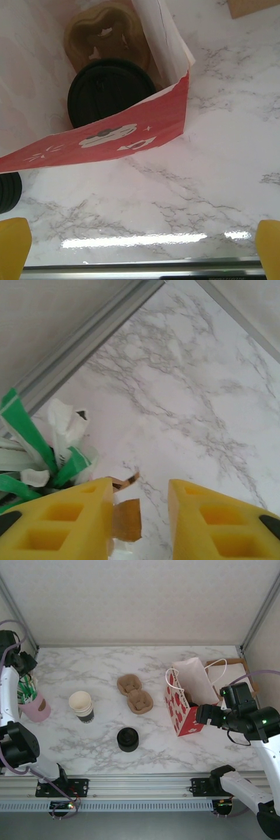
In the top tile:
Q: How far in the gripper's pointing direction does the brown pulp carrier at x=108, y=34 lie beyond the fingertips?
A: 29.8 centimetres
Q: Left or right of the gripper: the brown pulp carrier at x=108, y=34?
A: Left
